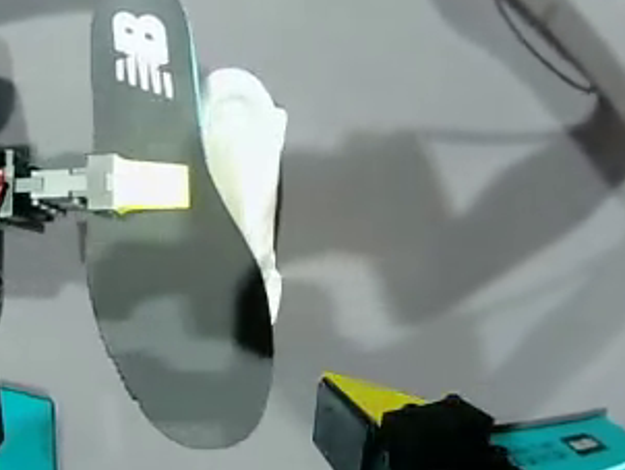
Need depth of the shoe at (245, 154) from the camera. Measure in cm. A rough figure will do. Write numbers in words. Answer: thirty-seven centimetres
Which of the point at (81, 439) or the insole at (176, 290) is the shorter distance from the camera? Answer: the insole at (176, 290)
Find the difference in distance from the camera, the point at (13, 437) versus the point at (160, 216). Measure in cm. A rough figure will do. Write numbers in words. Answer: twelve centimetres
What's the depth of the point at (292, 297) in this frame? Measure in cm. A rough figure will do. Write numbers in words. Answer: forty-five centimetres
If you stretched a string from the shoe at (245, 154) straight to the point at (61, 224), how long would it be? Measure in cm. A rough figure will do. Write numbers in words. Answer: twenty-three centimetres
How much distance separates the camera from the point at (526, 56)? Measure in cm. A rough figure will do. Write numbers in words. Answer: forty-eight centimetres
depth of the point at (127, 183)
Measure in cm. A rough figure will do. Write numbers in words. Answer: nineteen centimetres
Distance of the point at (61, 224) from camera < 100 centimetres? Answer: yes
